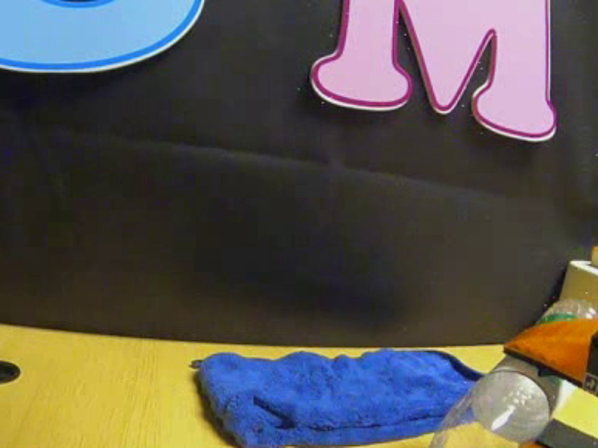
Looking at the folded blue towel near (332, 397) and pixel (354, 302), the camera sits closer to the folded blue towel near (332, 397).
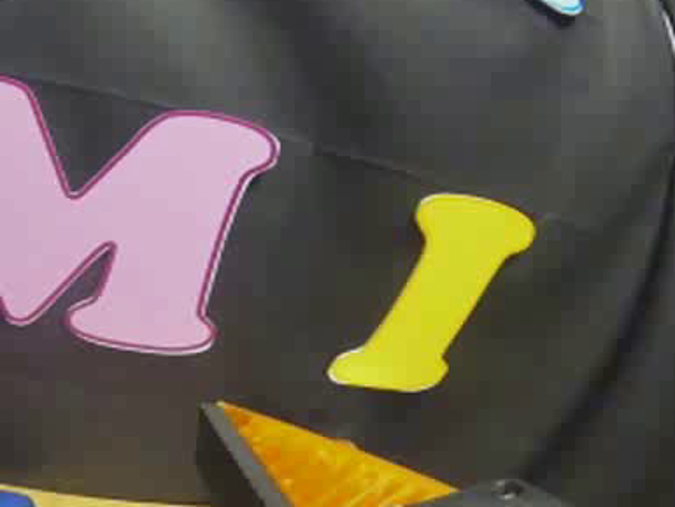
Looking at pixel (474, 307) and pixel (234, 74), the camera sits closer to pixel (234, 74).
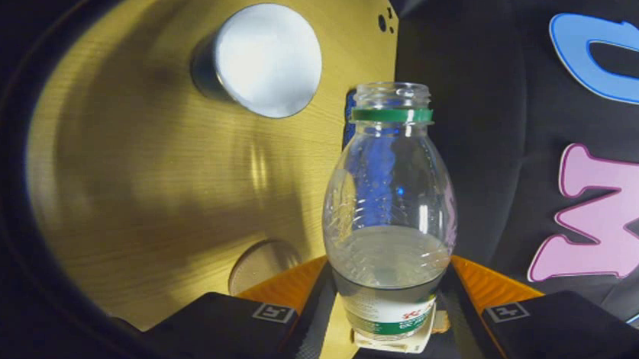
Looking at pixel (417, 319) and pixel (585, 110), the camera sits closer to pixel (417, 319).
